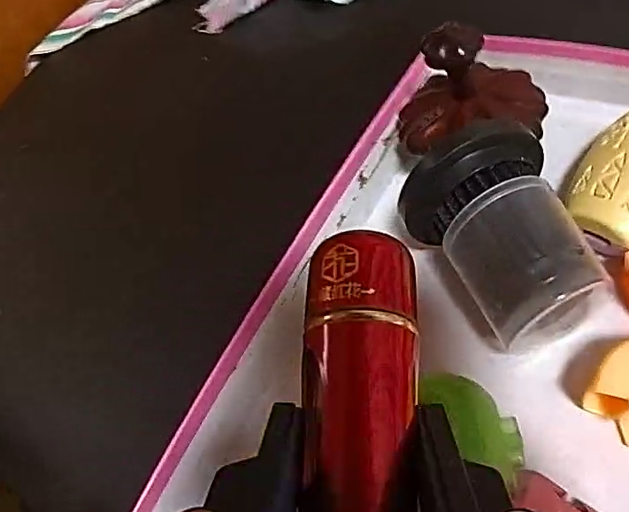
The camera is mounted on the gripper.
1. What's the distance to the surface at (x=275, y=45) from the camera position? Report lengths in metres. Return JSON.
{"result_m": 0.368}
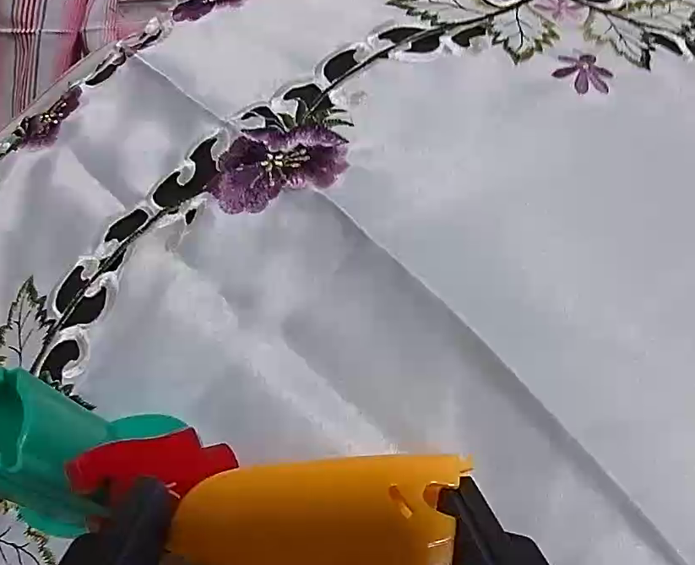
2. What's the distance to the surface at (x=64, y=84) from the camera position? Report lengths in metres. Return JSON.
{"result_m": 0.319}
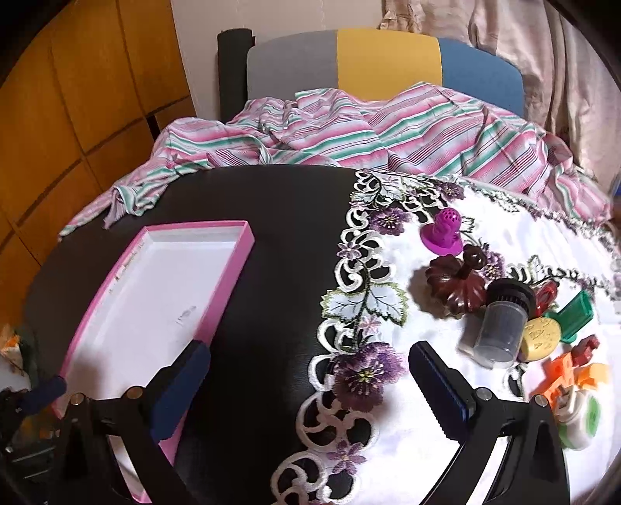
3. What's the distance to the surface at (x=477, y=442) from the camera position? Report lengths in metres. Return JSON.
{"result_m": 0.041}
